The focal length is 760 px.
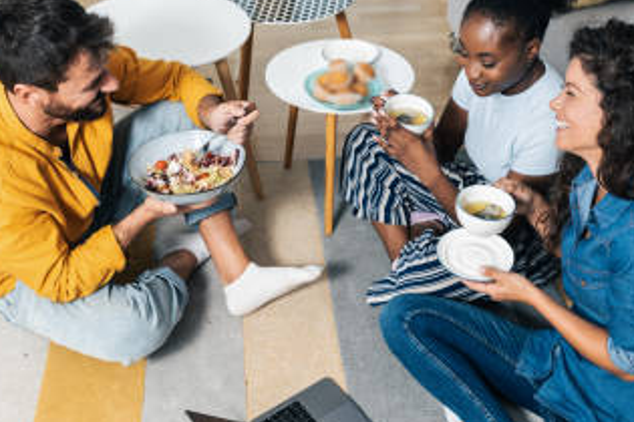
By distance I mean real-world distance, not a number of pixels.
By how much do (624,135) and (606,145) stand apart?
0.04 metres

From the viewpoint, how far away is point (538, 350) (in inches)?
62.2

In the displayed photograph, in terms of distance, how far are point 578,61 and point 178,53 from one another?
1132 mm

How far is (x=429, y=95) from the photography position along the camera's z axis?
2.83m

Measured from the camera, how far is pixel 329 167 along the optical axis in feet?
7.02

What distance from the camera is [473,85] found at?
1.63 meters

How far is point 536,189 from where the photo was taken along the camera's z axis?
170 centimetres

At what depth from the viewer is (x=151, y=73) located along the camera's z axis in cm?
195

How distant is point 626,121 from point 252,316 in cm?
112

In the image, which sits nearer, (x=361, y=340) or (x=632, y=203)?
(x=632, y=203)

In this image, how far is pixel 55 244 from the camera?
160cm

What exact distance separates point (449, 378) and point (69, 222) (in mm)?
929

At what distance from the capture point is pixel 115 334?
175 centimetres

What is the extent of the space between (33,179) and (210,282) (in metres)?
0.65

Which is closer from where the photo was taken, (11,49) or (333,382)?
(11,49)

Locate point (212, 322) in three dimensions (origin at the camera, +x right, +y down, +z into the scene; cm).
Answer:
(-27, 29, 198)

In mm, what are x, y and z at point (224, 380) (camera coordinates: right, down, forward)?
(-220, 407, 1834)

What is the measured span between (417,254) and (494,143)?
1.07 ft

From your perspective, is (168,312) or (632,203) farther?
(168,312)

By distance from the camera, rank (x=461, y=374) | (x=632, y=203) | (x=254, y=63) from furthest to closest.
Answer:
(x=254, y=63)
(x=461, y=374)
(x=632, y=203)

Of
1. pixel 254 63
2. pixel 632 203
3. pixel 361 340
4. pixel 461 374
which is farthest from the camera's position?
pixel 254 63

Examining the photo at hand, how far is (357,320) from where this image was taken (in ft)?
6.49

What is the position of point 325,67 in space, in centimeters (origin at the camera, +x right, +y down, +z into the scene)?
(2, -40, 208)
